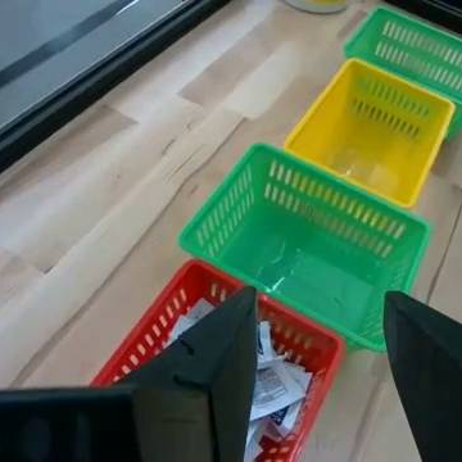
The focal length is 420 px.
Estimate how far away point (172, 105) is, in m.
0.417
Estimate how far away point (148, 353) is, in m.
0.254
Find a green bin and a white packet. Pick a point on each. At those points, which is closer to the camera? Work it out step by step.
Green bin: at (291, 230), depth ≈ 35.6 cm
White packet: at (277, 390), depth ≈ 24.0 cm
Comparison: 24.0 < 35.6
Answer: white packet
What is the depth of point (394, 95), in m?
0.413
